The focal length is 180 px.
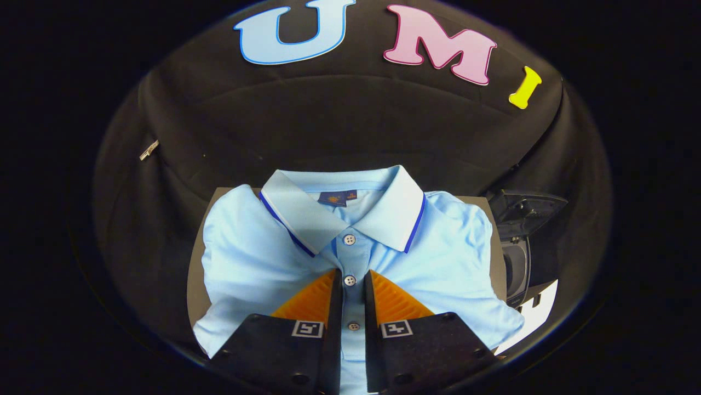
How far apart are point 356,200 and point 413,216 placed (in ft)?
0.203

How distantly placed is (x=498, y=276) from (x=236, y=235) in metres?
0.283

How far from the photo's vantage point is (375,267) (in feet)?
0.468

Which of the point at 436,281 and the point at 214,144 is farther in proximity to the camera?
the point at 214,144

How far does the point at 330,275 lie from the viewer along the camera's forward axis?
13.2cm

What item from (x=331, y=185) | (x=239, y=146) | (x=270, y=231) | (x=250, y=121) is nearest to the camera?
(x=270, y=231)

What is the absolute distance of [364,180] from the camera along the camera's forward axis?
0.202 metres

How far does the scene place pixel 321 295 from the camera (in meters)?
0.103

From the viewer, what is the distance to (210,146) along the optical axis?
0.562 metres

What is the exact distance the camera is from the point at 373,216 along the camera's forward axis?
165 mm

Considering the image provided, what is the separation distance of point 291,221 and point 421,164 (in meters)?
0.759

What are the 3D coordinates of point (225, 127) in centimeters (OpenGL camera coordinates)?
(-49.5, 34.3, -49.4)

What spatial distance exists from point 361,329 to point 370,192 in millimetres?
154

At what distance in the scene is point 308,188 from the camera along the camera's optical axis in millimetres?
198

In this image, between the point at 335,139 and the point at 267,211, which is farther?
the point at 335,139

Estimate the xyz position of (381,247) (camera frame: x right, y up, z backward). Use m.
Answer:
(0.024, -0.043, -0.153)

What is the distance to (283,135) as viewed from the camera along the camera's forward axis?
1.954 feet

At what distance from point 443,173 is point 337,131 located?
1.893 feet

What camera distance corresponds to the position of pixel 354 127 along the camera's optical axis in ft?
1.954

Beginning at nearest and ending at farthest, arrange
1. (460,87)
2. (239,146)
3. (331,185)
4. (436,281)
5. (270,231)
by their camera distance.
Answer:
(436,281) < (270,231) < (331,185) < (460,87) < (239,146)

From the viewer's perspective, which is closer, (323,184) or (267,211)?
(267,211)

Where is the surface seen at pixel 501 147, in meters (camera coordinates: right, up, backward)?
(0.726, 0.324, -0.619)

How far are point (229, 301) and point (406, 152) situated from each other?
0.776m
